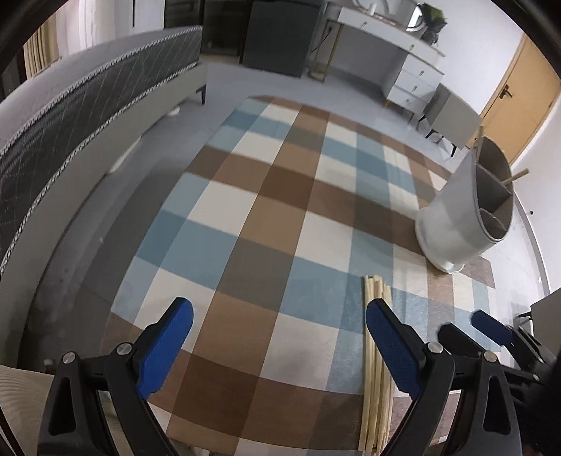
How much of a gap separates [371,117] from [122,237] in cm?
155.3

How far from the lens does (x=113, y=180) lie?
648 millimetres

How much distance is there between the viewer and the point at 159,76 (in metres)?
0.60

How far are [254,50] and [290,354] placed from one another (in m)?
1.86

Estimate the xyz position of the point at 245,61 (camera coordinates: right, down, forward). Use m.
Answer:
(-0.266, -1.303, 1.398)

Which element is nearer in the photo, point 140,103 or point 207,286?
point 207,286

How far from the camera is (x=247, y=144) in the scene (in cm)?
32.3

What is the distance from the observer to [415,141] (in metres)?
1.32

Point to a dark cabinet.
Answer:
(279, 32)

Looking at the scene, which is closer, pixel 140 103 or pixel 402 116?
pixel 140 103

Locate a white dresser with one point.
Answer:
[407, 65]

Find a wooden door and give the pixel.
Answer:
[516,102]

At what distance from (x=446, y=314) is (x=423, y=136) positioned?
1758 mm

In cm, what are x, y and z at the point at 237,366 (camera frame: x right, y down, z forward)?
(-3.7, 11.8, 16.5)

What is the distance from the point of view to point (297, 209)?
0.27 m

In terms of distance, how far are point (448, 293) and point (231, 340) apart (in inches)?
11.69

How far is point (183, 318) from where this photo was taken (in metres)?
0.10

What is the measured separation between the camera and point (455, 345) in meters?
0.11

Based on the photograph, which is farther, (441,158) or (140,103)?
(441,158)

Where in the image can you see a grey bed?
[60, 113]

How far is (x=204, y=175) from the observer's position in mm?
273
